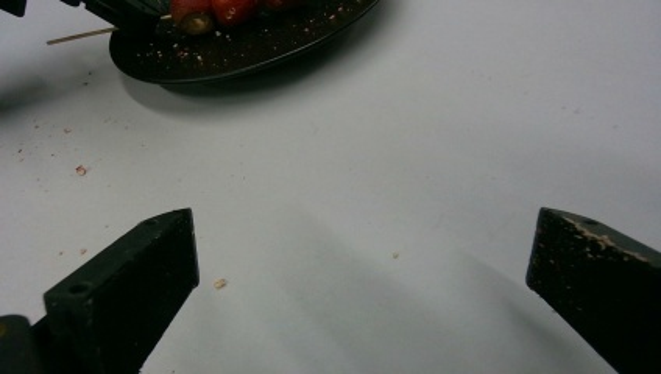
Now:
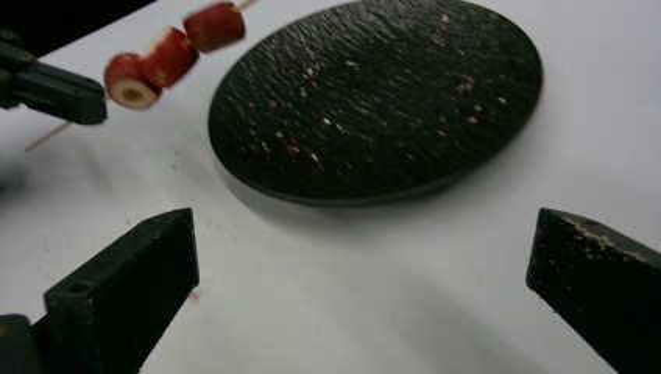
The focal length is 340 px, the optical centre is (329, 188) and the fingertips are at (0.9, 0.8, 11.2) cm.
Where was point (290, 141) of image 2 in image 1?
[183, 49]
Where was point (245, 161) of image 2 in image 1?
[137, 62]
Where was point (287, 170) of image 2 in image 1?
[173, 67]
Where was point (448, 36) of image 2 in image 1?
out of view
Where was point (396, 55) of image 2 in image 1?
out of view
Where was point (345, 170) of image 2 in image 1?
[222, 63]
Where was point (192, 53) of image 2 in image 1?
out of view
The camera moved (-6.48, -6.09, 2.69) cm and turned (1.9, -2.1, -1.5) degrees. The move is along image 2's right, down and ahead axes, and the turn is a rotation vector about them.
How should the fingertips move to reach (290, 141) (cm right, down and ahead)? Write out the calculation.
Same point in image 1: (183, 49)
Lens distortion: small
Corrected for the turn = (183, 49) rotated by (-1.9, 2.1, 1.5) degrees = (203, 60)
Shift in x = 203 − 290 = -87 px
Pixels from centre = 203 − 329 = -126 px
Depth = (focal length × move right − pixels from centre × move ahead) / shift = (340 × (-6.48) − (-126) × 2.69) / (-87) = (-2203.2 − (-338.94)) / (-87) = -1864.26 / (-87) = 21.4 cm
Right of the camera = (x − centre x) × depth / focal length = (290 − 329) × 21.4 / 340 = -2.5 cm
Down from the camera = (y − centre y) × depth / focal length = (141 − 188) × 21.4 / 340 = -3.0 cm
From the fingertips = (right, down, depth) − fingertips = (-2.5, -3.0, 21.4) − (0.9, 0.8, 11.2) = (-3.4, -3.8, 10.2) cm
Between the fingers? no
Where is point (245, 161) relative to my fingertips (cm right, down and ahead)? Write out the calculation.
Same point in image 1: (137, 62)
Lens distortion: small
Corrected for the turn = (137, 62) rotated by (-1.9, 2.1, 1.5) degrees = (158, 72)
Shift in y = 72 − 161 = -89 px
Pixels from centre = 72 − 188 = -116 px
Depth = (focal length × move down − pixels from centre × move ahead) / shift = (340 × (-6.09) − (-116) × 2.69) / (-89) = (-2070.6 − (-312.04)) / (-89) = -1758.56 / (-89) = 19.8 cm
Right of the camera = (x − centre x) × depth / focal length = (245 − 329) × 19.8 / 340 = -4.9 cm
Down from the camera = (y − centre y) × depth / focal length = (161 − 188) × 19.8 / 340 = -1.6 cm
From the fingertips = (right, down, depth) − fingertips = (-4.9, -1.6, 19.8) − (0.9, 0.8, 11.2) = (-5.8, -2.4, 8.6) cm
Between the fingers? no
